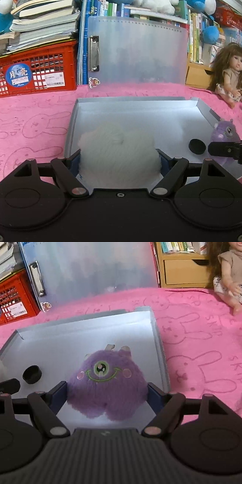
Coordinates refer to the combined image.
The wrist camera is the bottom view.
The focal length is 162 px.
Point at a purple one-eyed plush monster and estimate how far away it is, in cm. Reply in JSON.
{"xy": [106, 381], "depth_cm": 12.3}
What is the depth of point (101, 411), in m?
0.123
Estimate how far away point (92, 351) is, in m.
0.261
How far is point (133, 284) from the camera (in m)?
0.384
